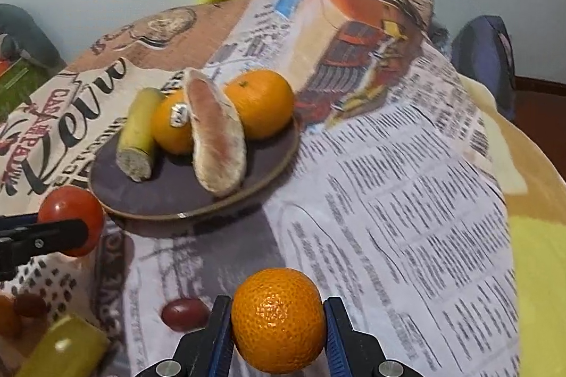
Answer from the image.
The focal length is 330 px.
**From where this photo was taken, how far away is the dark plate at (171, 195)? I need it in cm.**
roughly 25.6cm

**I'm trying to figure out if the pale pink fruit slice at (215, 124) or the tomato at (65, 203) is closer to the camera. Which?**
the tomato

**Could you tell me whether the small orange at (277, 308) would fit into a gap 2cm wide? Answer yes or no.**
no

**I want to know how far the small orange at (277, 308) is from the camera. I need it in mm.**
roughly 103mm

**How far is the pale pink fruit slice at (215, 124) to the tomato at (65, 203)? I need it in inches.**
roughly 4.9in

